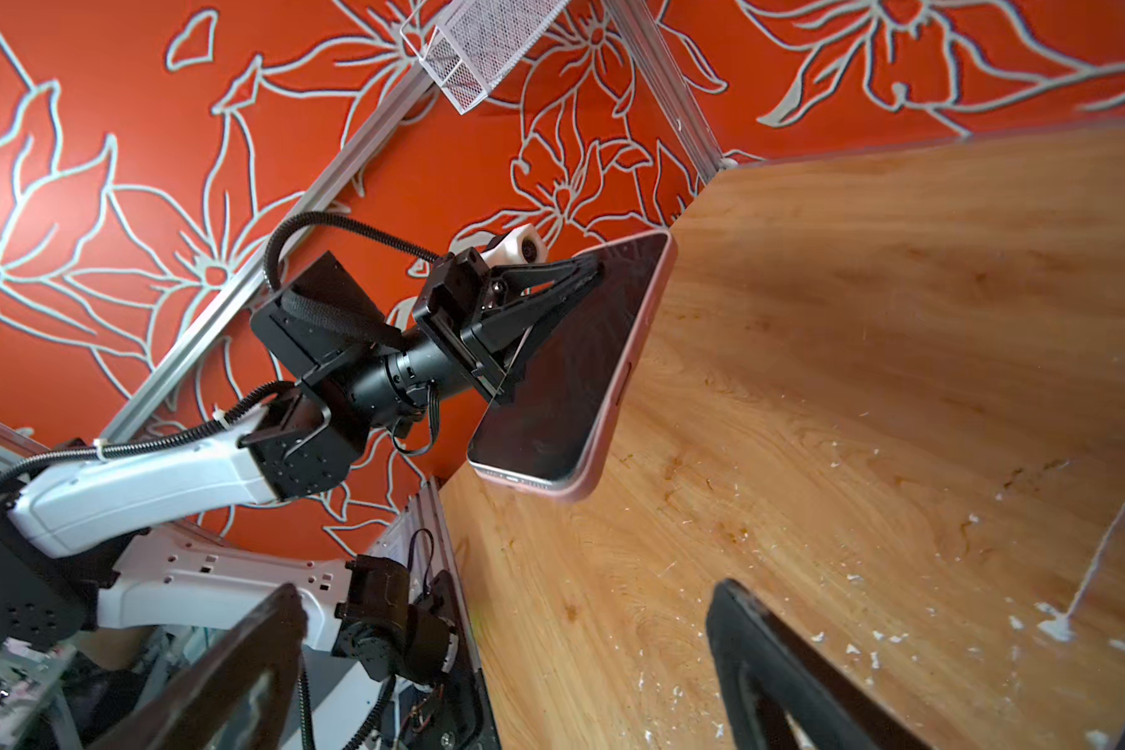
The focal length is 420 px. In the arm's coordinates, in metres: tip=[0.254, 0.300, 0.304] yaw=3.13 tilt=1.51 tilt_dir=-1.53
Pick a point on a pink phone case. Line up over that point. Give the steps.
Pink phone case: pixel (583, 481)
Going straight down, the gripper lands: below the image
Error right in the image ≈ 0.002 m
Error up in the image ≈ 0.063 m
Image right, in the arm's axes = (cos(yaw), sin(yaw)) = (cos(3.13), sin(3.13)) = (-1.000, 0.012)
Image up, in the arm's axes = (-sin(yaw), cos(yaw)) = (-0.012, -1.000)
Move = error right × image right + error up × image up = 0.002 × (-1.000, 0.012) + 0.063 × (-0.012, -1.000) = (-0.003, -0.063) m
Target = tip + move = (0.254, 0.300) + (-0.003, -0.063) = (0.251, 0.237) m
Distance to move = √((-0.003)² + (-0.063)²) = 0.063 m
Lined up to begin with (within 0.02 m)? 0.063 ≥ 0.02, so no
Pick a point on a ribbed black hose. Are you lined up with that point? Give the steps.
Ribbed black hose: pixel (143, 447)
Going straight down, the gripper lands: below the image
Error right in the image ≈ -0.282 m
Error up in the image ≈ 0.186 m
Image right, in the arm's axes = (cos(yaw), sin(yaw)) = (cos(3.13), sin(3.13)) = (-1.000, 0.012)
Image up, in the arm's axes = (-sin(yaw), cos(yaw)) = (-0.012, -1.000)
Move = error right × image right + error up × image up = -0.282 × (-1.000, 0.012) + 0.186 × (-0.012, -1.000) = (0.280, -0.189) m
Target = tip + move = (0.254, 0.300) + (0.280, -0.189) = (0.534, 0.111) m
Distance to move = √(0.280² + (-0.189)²) = 0.338 m
Lined up (within 0.02 m)? 0.338 ≥ 0.02, so no
